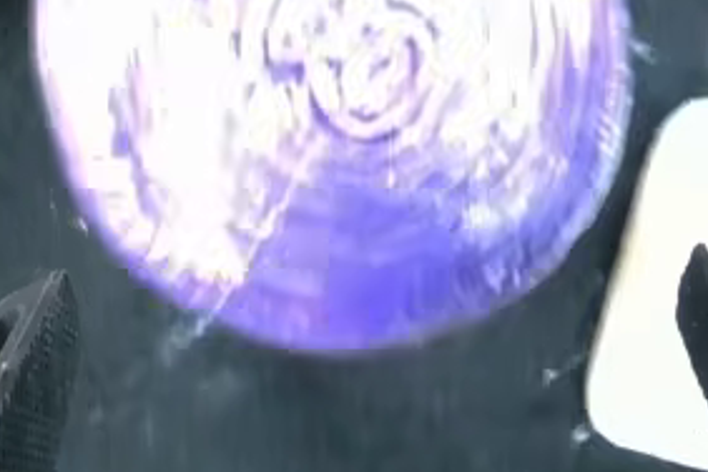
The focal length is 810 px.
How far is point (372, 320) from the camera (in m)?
0.084
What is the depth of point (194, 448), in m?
0.201
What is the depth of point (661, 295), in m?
0.189
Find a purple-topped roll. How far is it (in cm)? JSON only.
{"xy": [332, 31], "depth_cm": 8.0}
